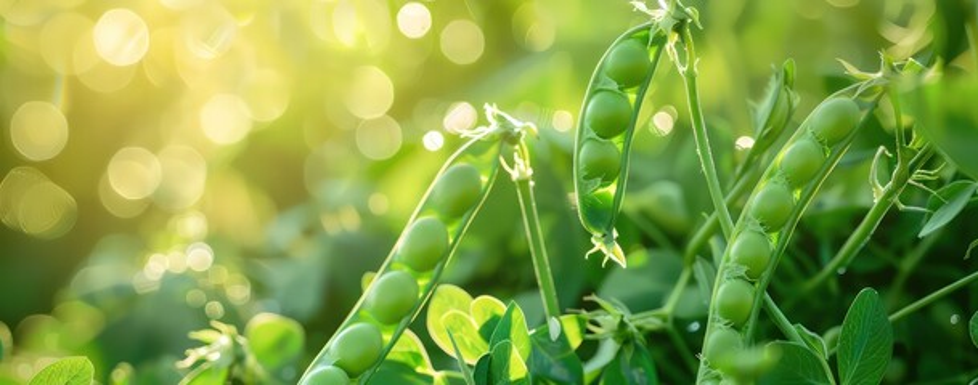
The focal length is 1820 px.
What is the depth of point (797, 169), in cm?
46.7
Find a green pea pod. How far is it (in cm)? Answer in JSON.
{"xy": [612, 132], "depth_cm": 49.7}
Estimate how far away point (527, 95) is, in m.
0.789
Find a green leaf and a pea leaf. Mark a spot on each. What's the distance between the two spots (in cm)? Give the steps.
Green leaf: at (442, 308), depth ~ 54.8 cm
Pea leaf: at (275, 339), depth ~ 63.0 cm
Difference across the image ~ 6.2 cm
Depth difference = 63.0 - 54.8 = 8.2 cm
Distance = sqrt(difference across the image**2 + depth difference**2) = sqrt(6.2**2 + 8.2**2) = 10.3 cm
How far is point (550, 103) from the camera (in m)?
0.791
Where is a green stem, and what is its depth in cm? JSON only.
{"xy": [702, 133], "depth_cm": 47.7}
